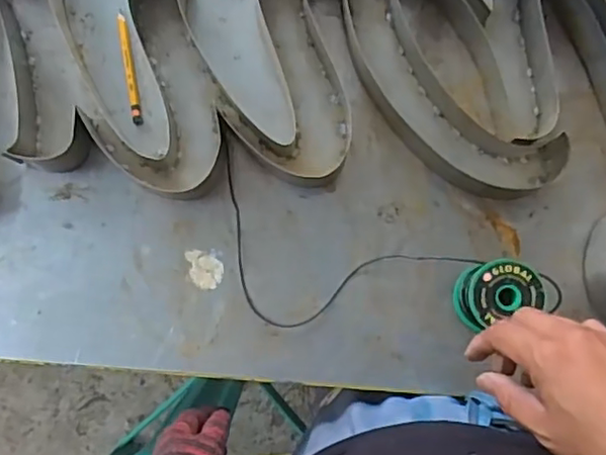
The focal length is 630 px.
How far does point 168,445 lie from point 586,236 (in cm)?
47.7

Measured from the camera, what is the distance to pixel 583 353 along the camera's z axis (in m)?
0.39

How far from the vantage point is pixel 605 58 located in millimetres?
675

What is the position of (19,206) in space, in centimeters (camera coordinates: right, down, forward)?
(-31.0, -2.3, 68.4)

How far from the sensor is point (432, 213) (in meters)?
0.68

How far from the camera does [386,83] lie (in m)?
0.70

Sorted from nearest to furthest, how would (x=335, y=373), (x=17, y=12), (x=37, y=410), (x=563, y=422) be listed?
(x=563, y=422) → (x=335, y=373) → (x=17, y=12) → (x=37, y=410)

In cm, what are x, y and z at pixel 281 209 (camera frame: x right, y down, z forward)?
(-2.3, -1.9, 68.0)

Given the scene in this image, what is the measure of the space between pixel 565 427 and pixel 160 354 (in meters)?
0.42

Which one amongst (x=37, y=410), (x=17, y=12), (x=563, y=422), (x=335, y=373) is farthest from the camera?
(x=37, y=410)

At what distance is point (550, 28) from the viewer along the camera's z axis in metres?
0.71

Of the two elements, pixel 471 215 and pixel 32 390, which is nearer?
pixel 471 215

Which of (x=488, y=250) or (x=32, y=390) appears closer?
(x=488, y=250)

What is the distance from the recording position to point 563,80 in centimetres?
71.0

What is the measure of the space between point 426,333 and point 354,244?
0.12 meters

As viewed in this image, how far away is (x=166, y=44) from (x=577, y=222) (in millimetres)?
489

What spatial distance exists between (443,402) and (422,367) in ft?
0.14

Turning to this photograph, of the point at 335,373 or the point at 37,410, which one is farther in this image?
the point at 37,410

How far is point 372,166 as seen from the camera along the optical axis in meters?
0.69

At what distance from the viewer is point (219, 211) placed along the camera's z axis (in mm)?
680

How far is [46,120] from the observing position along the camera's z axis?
2.279ft

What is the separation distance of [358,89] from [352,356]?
0.29 metres

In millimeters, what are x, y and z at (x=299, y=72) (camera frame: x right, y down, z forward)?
(-4, -170, 697)
